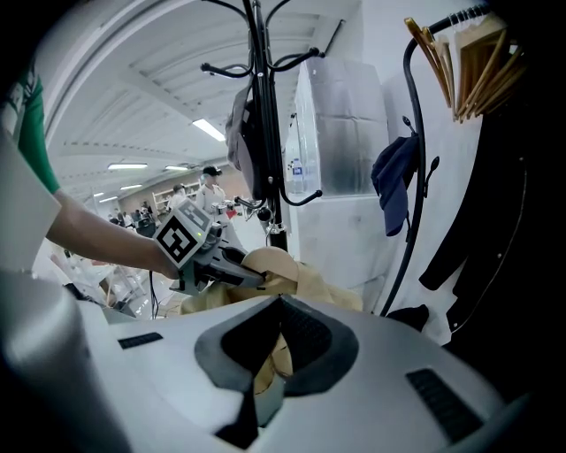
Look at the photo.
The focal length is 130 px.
Question: Let me know the depth of the spot at [174, 138]. [mm]
Answer: 2166 millimeters.

Question: Give an estimate of the distance between the spot at [326, 172] and the spot at [387, 162]. [mm]
Answer: 250 millimeters.

Question: Is the spot at [377, 263] more distant from the camera than 850 millimeters? True or false?
Answer: False.

